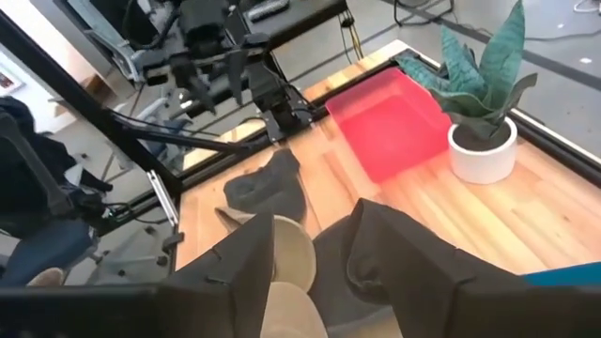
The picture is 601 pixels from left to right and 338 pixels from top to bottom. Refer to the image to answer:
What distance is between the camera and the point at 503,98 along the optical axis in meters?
0.416

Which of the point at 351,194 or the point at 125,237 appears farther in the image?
the point at 125,237

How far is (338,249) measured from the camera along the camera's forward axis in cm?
50.5

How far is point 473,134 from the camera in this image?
473mm

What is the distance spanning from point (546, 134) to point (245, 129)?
730mm

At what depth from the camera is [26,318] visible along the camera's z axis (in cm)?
3.5

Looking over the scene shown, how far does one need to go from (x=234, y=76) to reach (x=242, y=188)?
33.1 centimetres

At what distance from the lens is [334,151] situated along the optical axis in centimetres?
71.1

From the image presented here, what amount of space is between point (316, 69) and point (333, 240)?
2.512m

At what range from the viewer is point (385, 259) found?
96 mm

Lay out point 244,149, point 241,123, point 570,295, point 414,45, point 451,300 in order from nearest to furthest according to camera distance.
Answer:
1. point 570,295
2. point 451,300
3. point 244,149
4. point 241,123
5. point 414,45

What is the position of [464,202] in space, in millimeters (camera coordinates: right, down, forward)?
(272, 50, 495)

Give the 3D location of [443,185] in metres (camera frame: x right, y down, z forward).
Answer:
(0.256, 0.024, 0.533)

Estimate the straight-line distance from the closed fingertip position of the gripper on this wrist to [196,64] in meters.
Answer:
0.393

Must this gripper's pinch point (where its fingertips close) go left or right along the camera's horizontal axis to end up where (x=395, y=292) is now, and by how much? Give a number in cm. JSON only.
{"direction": "right", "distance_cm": 1.8}

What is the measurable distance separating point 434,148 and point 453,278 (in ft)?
1.904

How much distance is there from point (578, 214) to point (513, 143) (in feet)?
0.412

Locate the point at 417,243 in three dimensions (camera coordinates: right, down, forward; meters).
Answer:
(0.031, 0.019, 0.078)

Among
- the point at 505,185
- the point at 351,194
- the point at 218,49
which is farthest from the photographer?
the point at 351,194

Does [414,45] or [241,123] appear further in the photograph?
[414,45]

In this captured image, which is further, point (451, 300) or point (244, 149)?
point (244, 149)

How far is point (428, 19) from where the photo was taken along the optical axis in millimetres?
2620

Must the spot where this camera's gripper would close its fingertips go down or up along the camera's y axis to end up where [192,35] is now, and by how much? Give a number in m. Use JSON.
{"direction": "up", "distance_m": 0.202}

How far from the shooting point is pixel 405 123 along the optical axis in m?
0.673

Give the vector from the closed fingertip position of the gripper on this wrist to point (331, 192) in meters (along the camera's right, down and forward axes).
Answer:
(0.060, 0.024, 0.521)

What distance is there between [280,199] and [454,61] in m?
0.402

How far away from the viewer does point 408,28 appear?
2.683m
